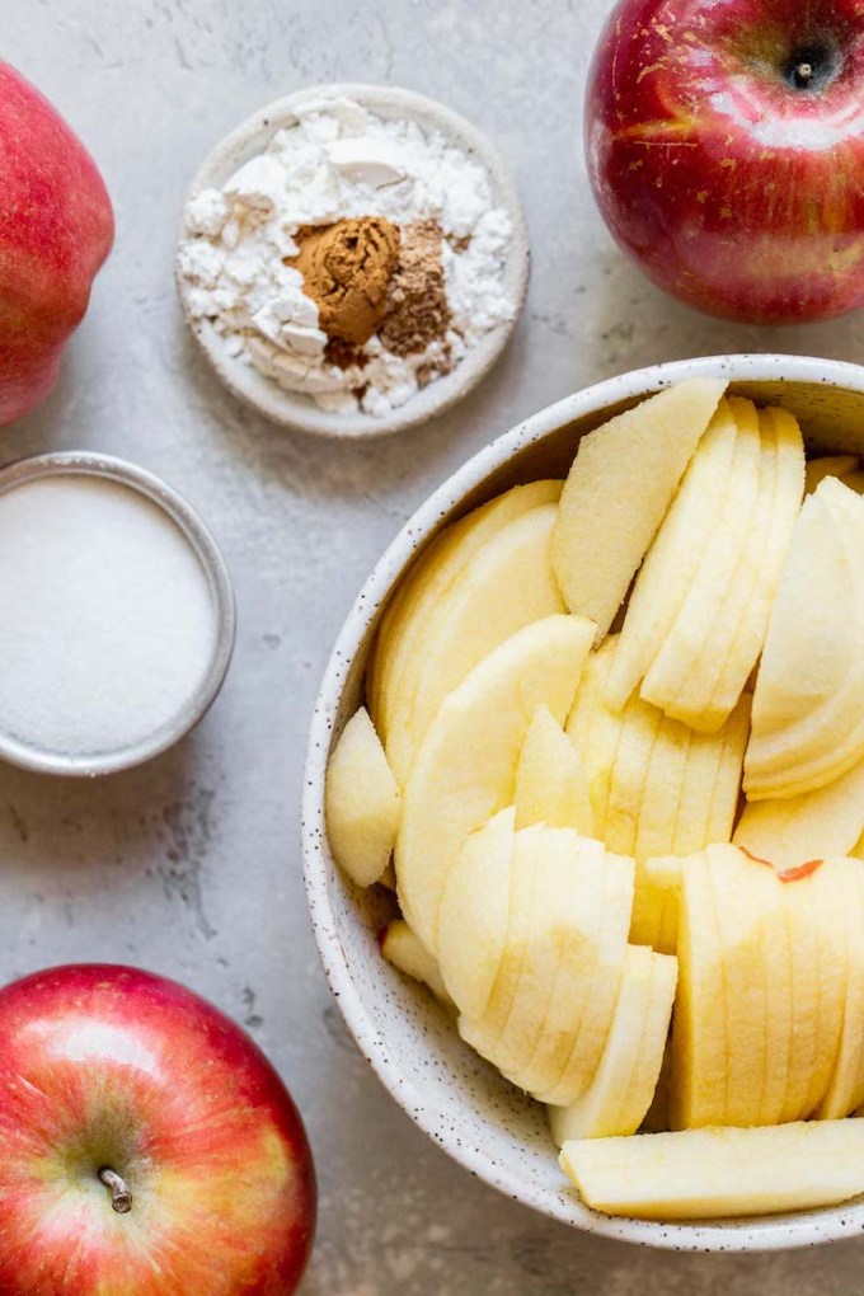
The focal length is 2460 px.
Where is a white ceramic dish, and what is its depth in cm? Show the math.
Location: (470, 364)
Opposite edges: (341, 436), (390, 88)
Size in pixels = √((390 − 341)² + (436 − 88)²) = 351 px
Physical size ≈ 8.5 cm
Distance from the camera = focal length × physical size / size in pixels = 2460 × 8.5 / 351 = 59.6 cm
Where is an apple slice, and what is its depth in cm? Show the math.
Location: (479, 756)
Opposite edges: (402, 909), (557, 616)
Size in pixels = √((557 − 402)² + (909 − 616)²) = 331 px
Physical size ≈ 7.2 cm
Distance from the camera = focal length × physical size / size in pixels = 2460 × 7.2 / 331 = 53.5 cm
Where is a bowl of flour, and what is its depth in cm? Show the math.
Location: (352, 258)
Opposite edges: (247, 400), (461, 118)
Size in pixels = √((461 − 247)² + (400 − 118)²) = 354 px
Physical size ≈ 8.5 cm
Distance from the camera = focal length × physical size / size in pixels = 2460 × 8.5 / 354 = 59.1 cm
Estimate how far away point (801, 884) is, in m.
0.52
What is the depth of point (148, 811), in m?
0.61
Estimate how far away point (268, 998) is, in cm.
60.6
